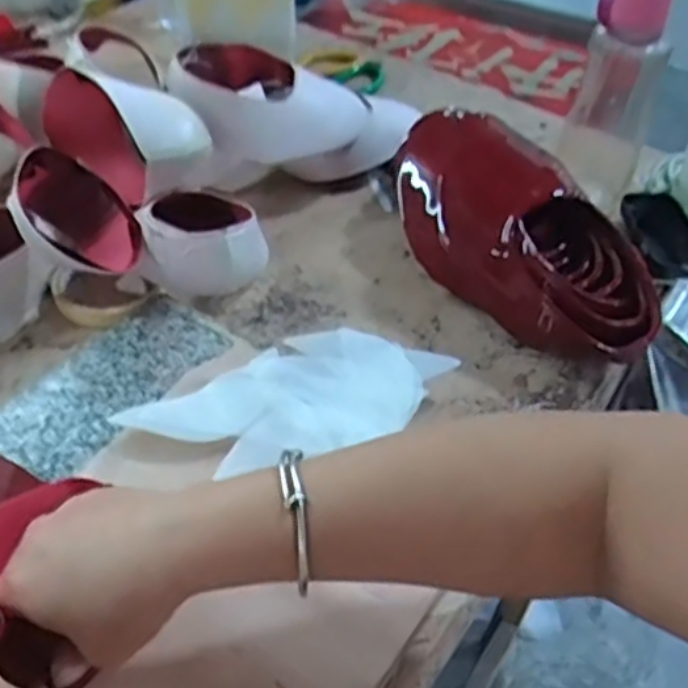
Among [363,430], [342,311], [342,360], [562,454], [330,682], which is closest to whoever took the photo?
[562,454]

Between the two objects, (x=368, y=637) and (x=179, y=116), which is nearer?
(x=368, y=637)

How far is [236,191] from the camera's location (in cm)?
71.8

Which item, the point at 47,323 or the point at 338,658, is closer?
the point at 338,658

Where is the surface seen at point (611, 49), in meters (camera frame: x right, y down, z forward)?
(0.211, -0.233, 0.603)

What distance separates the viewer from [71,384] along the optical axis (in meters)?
0.521

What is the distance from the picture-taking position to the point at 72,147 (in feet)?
2.219

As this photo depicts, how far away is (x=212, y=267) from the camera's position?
0.571 meters

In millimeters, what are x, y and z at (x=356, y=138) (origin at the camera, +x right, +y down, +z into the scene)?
(11, -189, 706)

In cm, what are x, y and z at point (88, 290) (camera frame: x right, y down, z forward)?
(-20.5, -4.3, 61.9)

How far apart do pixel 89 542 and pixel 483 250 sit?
377 millimetres

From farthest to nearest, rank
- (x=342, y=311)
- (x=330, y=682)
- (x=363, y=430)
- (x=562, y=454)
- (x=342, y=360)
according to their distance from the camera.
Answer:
(x=342, y=311) → (x=342, y=360) → (x=363, y=430) → (x=330, y=682) → (x=562, y=454)

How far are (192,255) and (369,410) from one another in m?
0.181

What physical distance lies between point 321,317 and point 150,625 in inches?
12.47

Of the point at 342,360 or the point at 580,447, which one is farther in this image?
the point at 342,360

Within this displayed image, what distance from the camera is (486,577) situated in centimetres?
32.8

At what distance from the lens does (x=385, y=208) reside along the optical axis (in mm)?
697

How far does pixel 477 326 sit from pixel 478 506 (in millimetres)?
303

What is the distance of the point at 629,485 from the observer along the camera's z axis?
30.1 cm

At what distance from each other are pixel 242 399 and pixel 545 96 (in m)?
2.309

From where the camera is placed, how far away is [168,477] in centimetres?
47.1

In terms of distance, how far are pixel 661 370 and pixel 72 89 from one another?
1.767ft

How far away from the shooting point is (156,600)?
32.6 centimetres
